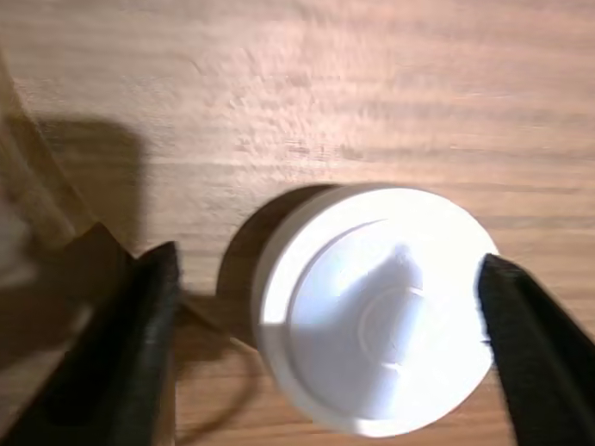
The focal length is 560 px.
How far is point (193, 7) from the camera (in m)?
0.204
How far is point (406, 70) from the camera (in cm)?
19.7
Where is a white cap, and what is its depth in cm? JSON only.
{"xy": [374, 349], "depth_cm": 16.7}
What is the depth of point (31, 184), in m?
0.193
